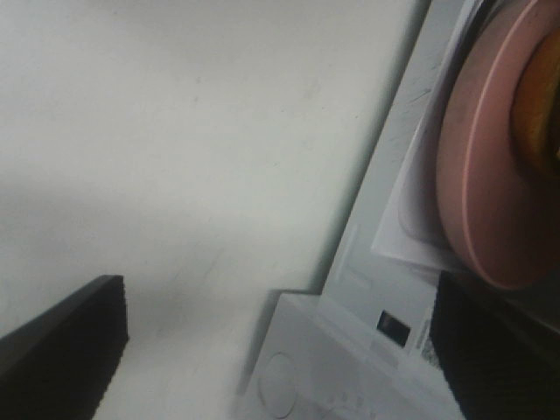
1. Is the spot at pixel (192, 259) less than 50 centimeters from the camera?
yes
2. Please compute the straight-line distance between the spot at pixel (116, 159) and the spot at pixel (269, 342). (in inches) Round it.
6 inches
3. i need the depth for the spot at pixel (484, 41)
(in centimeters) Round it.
25 centimeters
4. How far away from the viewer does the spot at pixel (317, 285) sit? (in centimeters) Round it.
32 centimeters
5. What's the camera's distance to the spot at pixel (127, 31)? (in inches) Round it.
9 inches
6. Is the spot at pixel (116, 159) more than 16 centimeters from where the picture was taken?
yes
